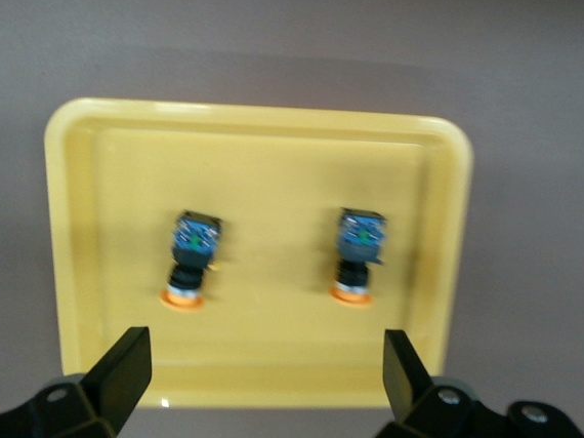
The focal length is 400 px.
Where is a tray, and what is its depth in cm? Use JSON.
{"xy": [90, 151], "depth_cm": 32.4}
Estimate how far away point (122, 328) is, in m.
0.365
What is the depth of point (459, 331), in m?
0.386
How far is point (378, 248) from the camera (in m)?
0.331
